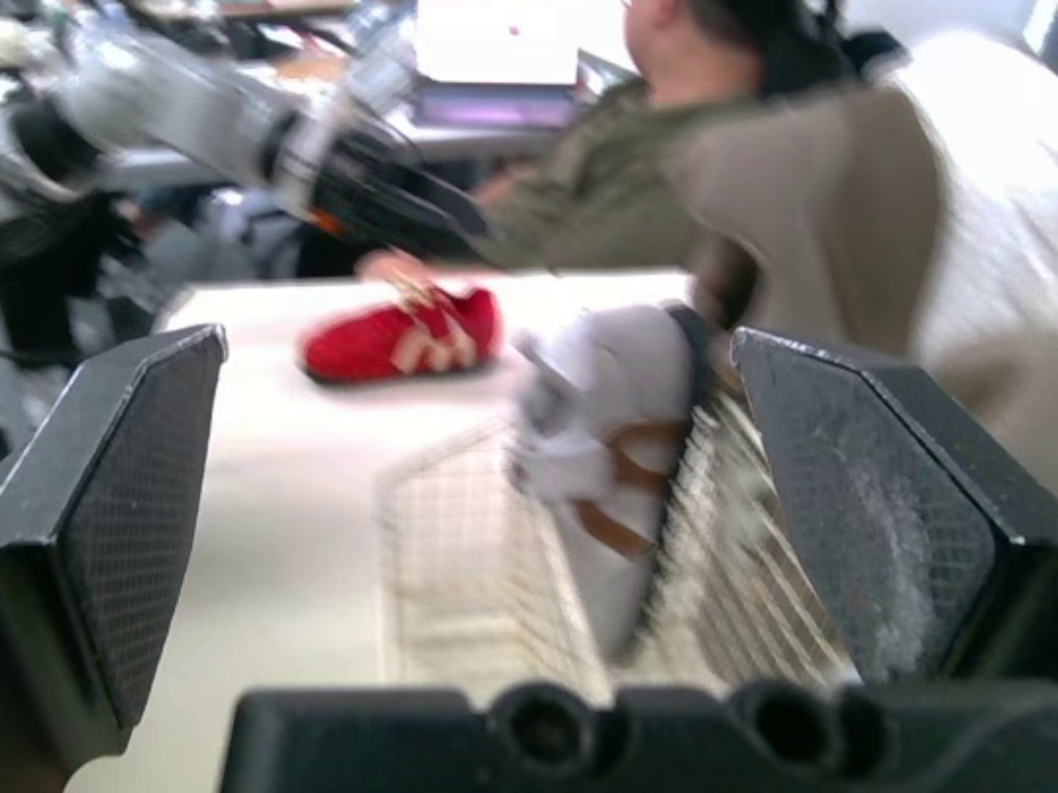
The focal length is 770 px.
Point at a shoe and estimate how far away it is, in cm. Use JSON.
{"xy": [436, 332], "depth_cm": 59.1}
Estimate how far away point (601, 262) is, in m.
0.866
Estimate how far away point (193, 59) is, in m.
0.413
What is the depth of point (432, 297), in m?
0.607
